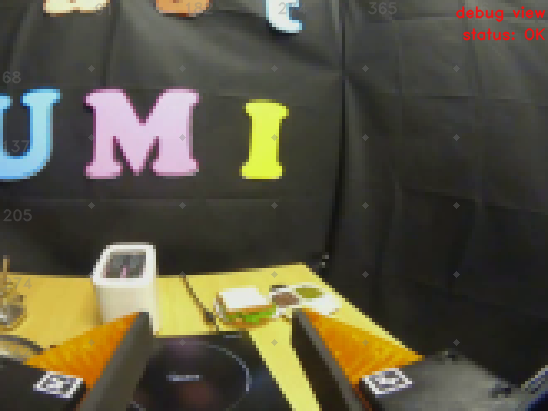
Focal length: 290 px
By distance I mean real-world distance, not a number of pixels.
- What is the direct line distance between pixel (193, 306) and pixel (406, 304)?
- 88.1 cm.
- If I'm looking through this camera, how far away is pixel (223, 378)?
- 38.7 cm.
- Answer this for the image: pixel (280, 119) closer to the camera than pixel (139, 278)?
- No.
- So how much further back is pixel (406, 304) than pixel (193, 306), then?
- 39.2 cm.
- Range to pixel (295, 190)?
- 114.1 cm.
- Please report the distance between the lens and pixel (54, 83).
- 62.2 cm.
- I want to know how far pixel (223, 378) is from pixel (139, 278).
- 27.2 cm.
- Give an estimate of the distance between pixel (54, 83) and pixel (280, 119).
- 81.8 cm.
